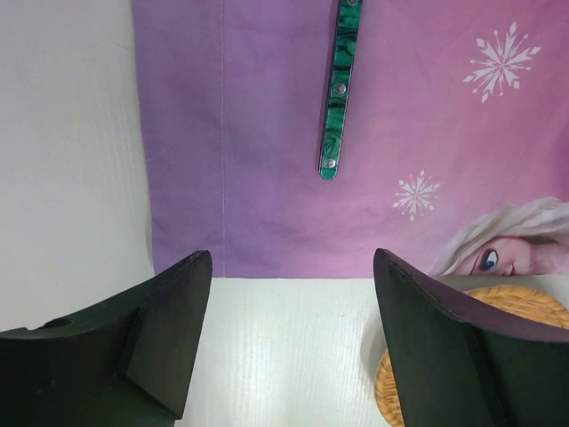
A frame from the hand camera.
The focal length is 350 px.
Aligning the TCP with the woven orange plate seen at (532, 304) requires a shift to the right.
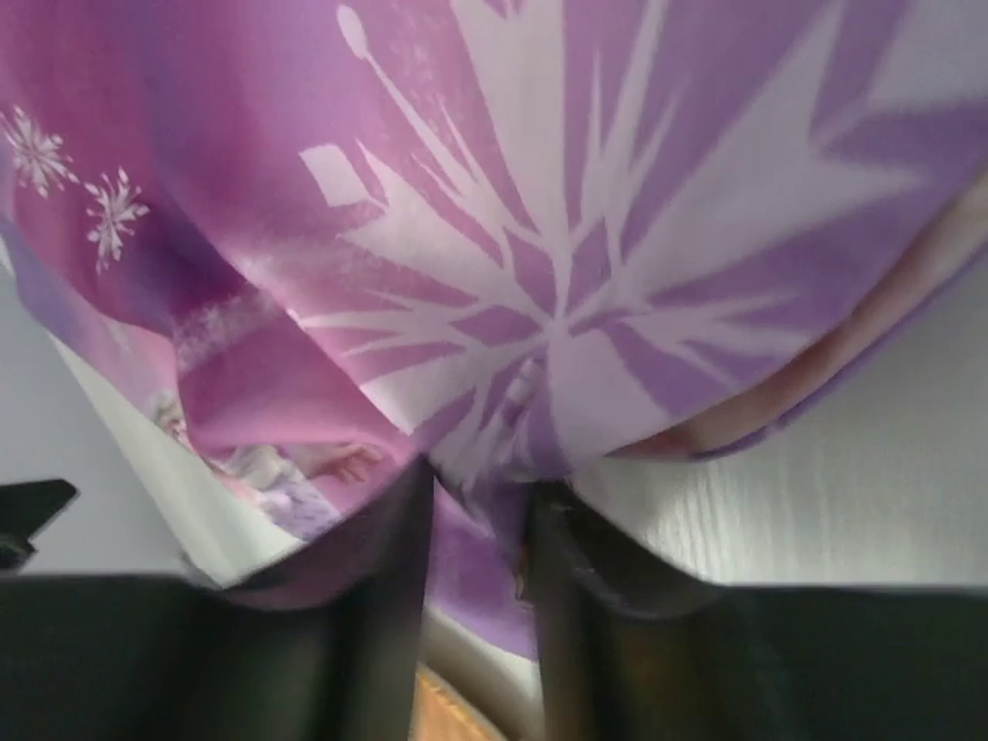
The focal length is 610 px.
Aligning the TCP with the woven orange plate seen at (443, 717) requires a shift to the left.
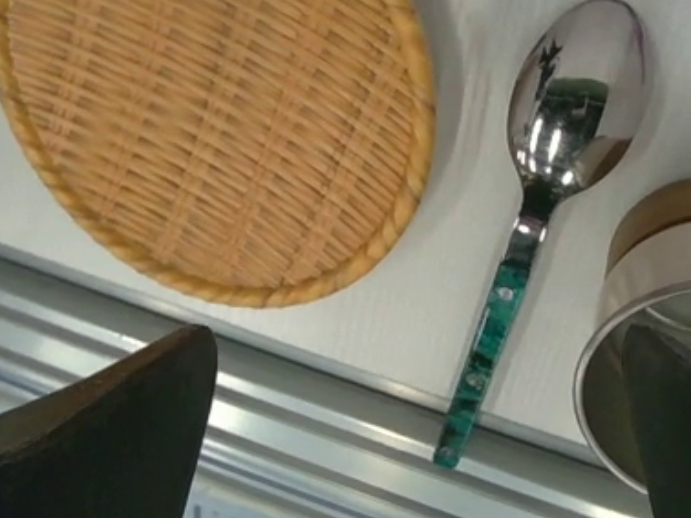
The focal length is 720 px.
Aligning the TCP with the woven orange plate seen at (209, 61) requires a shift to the left.
